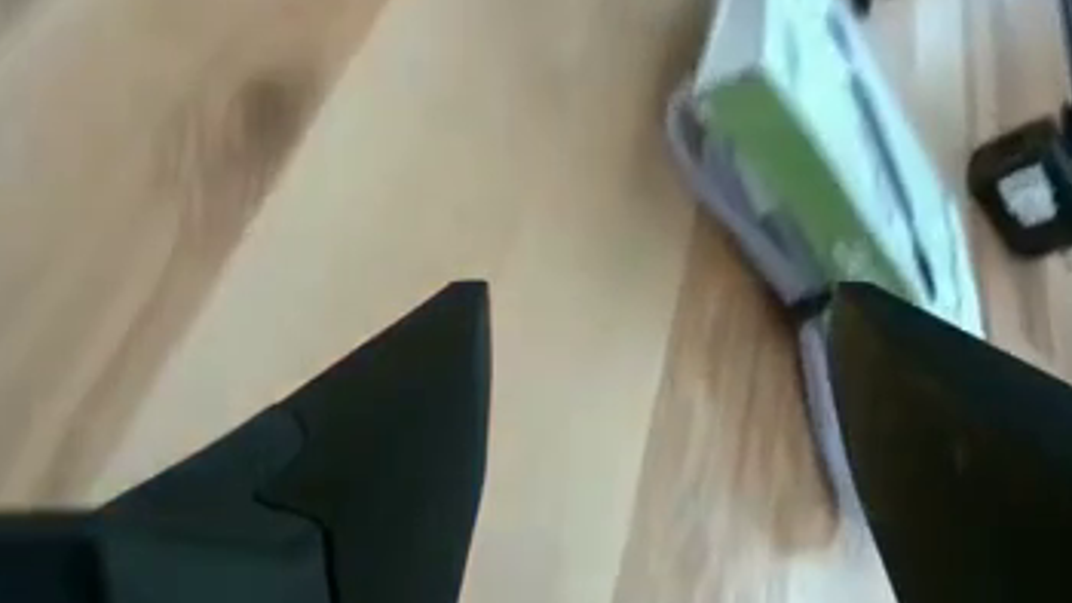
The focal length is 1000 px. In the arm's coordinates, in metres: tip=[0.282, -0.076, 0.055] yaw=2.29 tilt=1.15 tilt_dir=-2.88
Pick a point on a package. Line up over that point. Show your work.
Package: at (819, 148)
Where the gripper would land: (339, 459)
Offset right in the image: about 0.073 m
Offset up in the image: about 0.071 m
Image right, in the arm's axes = (cos(yaw), sin(yaw)) = (cos(2.29), sin(2.29)) = (-0.659, 0.752)
Image up, in the arm's axes = (-sin(yaw), cos(yaw)) = (-0.752, -0.659)
Move = offset right * image right + offset up * image up = 0.073 * (-0.659, 0.752) + 0.071 * (-0.752, -0.659) = (-0.101, 0.008) m
Goal = tip + move = (0.282, -0.076) + (-0.101, 0.008) = (0.181, -0.068) m
Length of the move = sqrt((-0.101)^2 + 0.008^2) = 0.101 m
Lined up already (within 0.02 m)? 0.101 >= 0.02, so no
